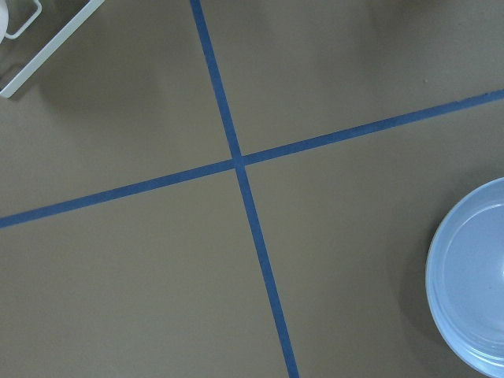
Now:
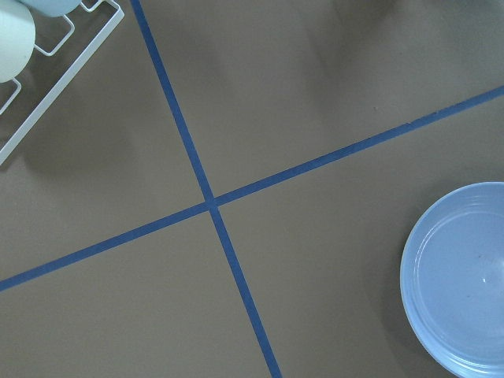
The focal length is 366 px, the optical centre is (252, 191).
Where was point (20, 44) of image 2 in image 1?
out of view
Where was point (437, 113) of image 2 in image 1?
[489, 94]
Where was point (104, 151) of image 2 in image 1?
[128, 91]
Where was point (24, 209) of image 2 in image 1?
[37, 143]
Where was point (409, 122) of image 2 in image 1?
[459, 100]
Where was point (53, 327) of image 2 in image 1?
[59, 271]
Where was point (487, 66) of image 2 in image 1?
out of view
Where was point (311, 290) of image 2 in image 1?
[331, 263]
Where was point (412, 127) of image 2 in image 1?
[460, 106]
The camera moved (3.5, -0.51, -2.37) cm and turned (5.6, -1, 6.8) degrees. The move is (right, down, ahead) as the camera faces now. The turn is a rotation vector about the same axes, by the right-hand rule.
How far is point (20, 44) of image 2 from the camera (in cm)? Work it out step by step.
Same point in image 1: out of view, so can't triangulate
Depth by eye ≈ 31.3 cm
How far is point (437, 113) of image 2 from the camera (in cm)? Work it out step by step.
Same point in image 1: (489, 94)
Lens distortion: small
Corrected for the turn = (489, 94) rotated by (-5.6, 1, -6.8) degrees = (481, 103)
Parallax in x = 481 - 437 = 44 px
Pixels from centre = 481 - 252 = 229 px
Depth = (focal length * move right - pixels from centre * move ahead) / parallax = (366 * 3.5 - 229 * (-2.37)) / 44 = (1281 - (-542.73)) / 44 = 1823.73 / 44 = 41.4 cm
